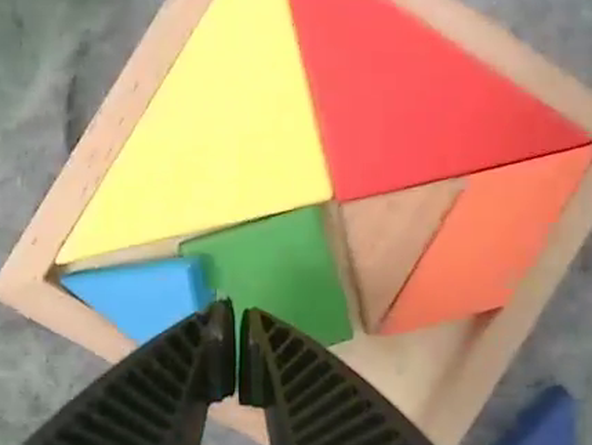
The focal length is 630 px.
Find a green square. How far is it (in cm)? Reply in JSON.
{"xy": [279, 272], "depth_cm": 15.9}
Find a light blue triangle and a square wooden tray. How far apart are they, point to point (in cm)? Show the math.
Light blue triangle: at (141, 296), depth ≈ 15.5 cm
Square wooden tray: at (137, 93), depth ≈ 15.1 cm
Offset in the image plane ≈ 4.9 cm
Depth offset = 15.5 - 15.1 = 0.4 cm
Distance = √(offset in the image plane² + depth offset²) = √(4.9² + 0.4²) = 4.9 cm
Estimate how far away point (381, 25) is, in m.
0.15
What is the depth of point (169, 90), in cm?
15.2
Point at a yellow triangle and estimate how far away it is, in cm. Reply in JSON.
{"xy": [222, 134], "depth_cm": 15.3}
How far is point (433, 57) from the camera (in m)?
0.16
